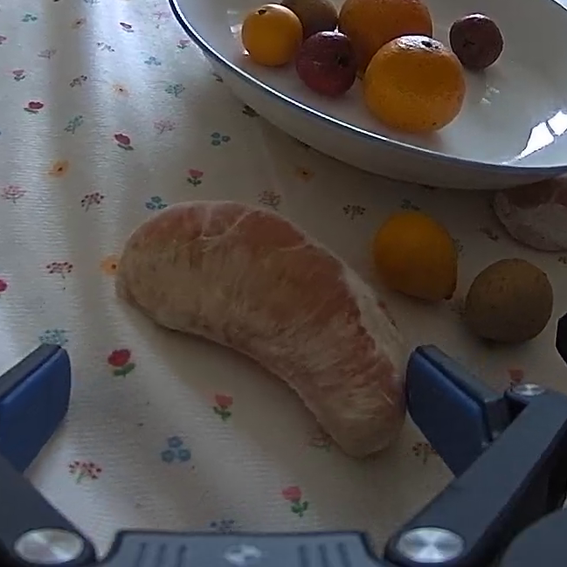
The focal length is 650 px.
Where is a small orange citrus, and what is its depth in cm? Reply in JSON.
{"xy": [414, 78], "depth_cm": 23.2}
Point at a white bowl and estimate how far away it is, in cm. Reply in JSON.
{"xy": [550, 109], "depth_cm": 26.9}
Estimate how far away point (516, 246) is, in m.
0.216
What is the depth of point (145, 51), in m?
0.276
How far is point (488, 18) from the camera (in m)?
0.283
